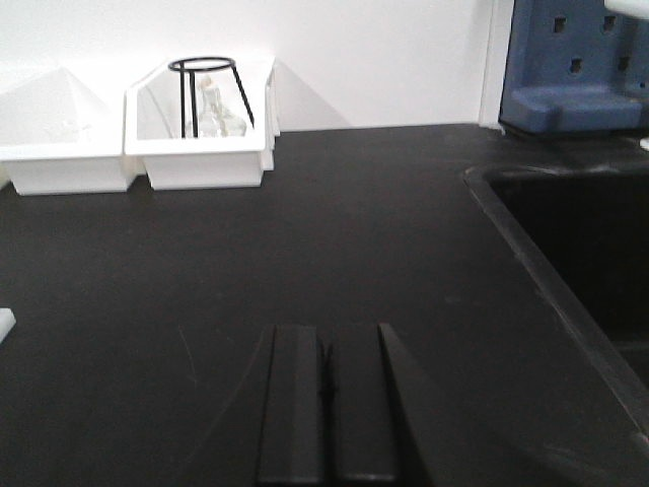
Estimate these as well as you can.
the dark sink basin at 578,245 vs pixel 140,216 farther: dark sink basin at 578,245
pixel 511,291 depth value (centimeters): 41.2
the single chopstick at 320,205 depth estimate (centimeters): not in view
